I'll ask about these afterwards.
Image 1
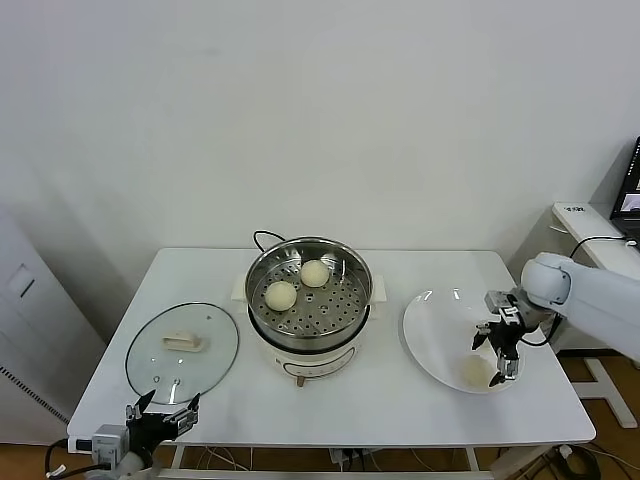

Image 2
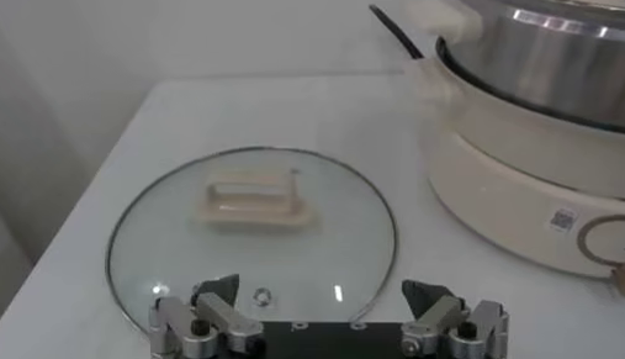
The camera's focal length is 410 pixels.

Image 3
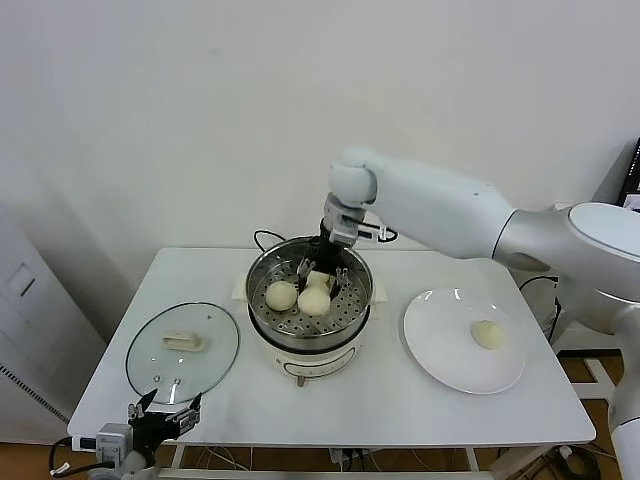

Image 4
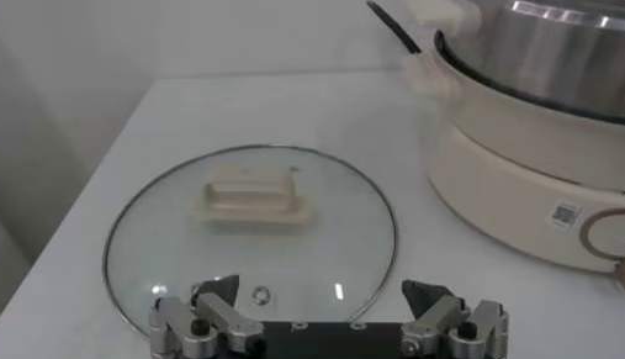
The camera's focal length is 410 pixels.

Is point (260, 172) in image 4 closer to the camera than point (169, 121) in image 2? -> Yes.
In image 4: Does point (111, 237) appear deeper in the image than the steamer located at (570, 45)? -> Yes.
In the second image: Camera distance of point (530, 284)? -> 359 mm.
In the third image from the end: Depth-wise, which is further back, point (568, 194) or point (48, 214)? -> Point (48, 214).
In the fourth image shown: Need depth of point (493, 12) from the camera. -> 291 mm.
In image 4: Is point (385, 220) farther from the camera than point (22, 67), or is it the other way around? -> Point (22, 67).
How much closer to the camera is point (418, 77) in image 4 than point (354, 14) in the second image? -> 261 mm.
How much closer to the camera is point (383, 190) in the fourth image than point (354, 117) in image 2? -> 130 mm.
